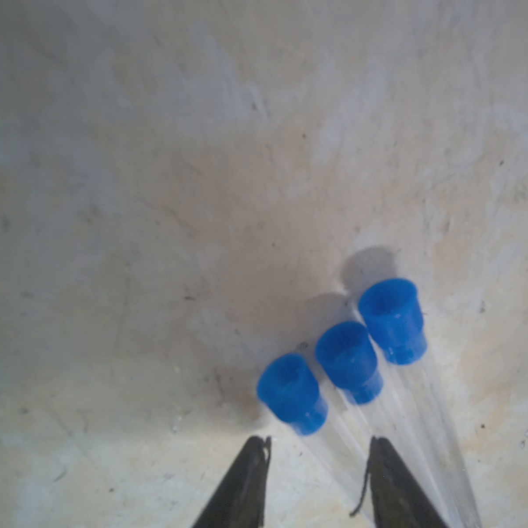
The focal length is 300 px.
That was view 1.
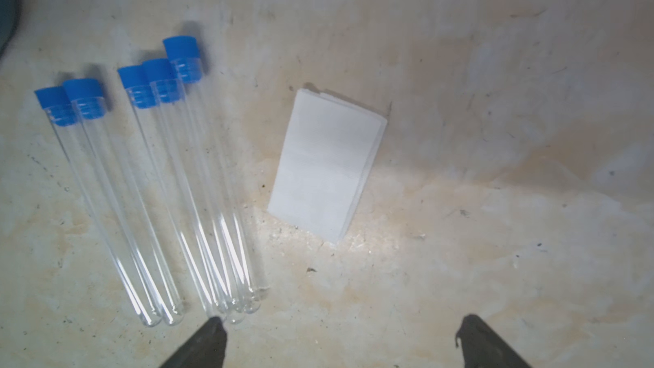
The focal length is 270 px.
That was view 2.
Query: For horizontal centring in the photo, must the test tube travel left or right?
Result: right
